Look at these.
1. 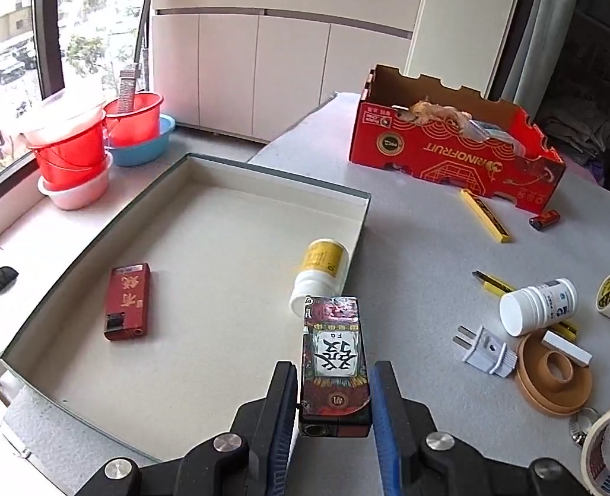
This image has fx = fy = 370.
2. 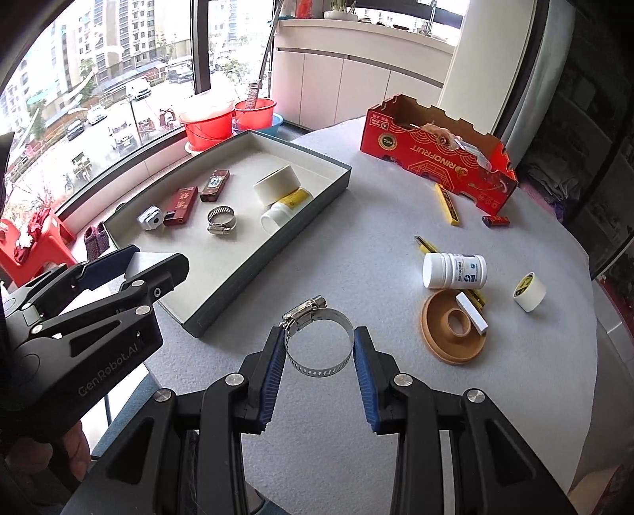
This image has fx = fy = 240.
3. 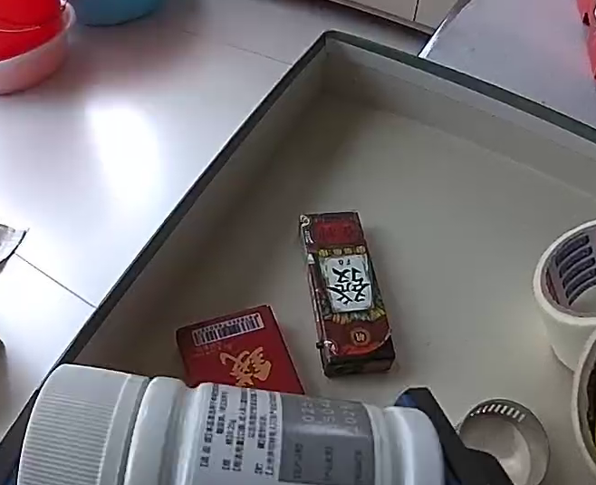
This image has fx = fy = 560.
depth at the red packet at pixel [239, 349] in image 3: 17.8 centimetres
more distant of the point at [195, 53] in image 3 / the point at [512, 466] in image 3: The point at [195, 53] in image 3
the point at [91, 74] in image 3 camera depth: 119.1 centimetres
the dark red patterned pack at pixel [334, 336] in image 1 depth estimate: 13.8 centimetres
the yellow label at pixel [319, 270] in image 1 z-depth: 26.5 centimetres
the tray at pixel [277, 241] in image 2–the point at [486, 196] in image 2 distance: 36.9 centimetres
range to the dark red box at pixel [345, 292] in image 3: 19.5 centimetres
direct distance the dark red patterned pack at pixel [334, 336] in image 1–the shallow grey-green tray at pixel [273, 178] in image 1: 26.2 centimetres
